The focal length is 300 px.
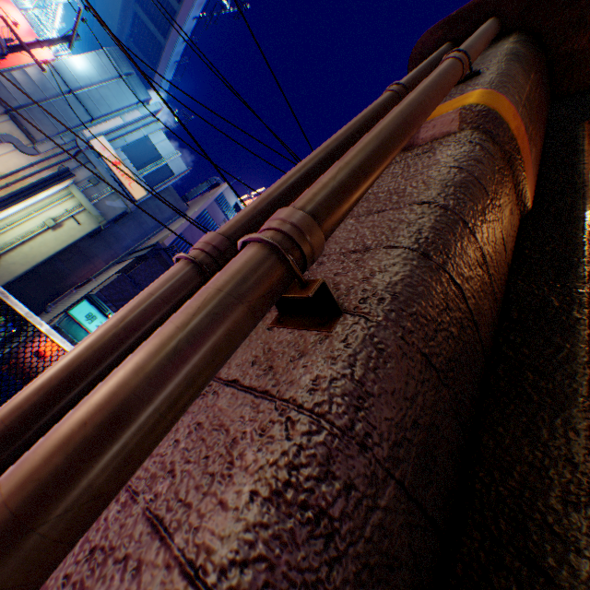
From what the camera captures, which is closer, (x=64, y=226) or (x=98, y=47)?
(x=64, y=226)

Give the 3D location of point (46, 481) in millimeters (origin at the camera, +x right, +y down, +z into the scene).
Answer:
(-466, 350, 553)

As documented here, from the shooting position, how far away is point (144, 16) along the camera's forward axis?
2467 cm

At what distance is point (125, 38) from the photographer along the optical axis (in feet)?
88.4

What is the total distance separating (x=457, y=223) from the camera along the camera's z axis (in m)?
1.41

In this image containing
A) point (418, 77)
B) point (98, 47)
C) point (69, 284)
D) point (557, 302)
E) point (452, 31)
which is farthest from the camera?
point (98, 47)

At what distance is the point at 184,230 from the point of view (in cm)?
1427

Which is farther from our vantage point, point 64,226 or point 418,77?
point 64,226

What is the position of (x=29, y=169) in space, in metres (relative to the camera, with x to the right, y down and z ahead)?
(-10.28, -4.87, 11.41)

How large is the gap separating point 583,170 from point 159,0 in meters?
33.5

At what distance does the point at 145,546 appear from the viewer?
73 cm

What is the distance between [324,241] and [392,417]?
63cm

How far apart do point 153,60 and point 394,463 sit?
3763cm

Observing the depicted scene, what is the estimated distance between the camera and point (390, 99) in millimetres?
2701

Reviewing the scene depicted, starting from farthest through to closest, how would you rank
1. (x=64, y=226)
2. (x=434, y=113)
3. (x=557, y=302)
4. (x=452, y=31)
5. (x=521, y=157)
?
(x=64, y=226), (x=452, y=31), (x=434, y=113), (x=521, y=157), (x=557, y=302)

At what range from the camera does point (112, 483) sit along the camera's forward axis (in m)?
0.61

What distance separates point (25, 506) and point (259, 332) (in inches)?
32.8

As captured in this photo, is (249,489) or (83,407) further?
(249,489)

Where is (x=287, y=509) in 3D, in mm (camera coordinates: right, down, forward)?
(-18, 492, 677)

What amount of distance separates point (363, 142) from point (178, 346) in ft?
4.26

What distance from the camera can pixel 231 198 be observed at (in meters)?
21.5

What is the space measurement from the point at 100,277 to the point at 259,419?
49.6 ft

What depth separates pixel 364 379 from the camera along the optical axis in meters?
0.88
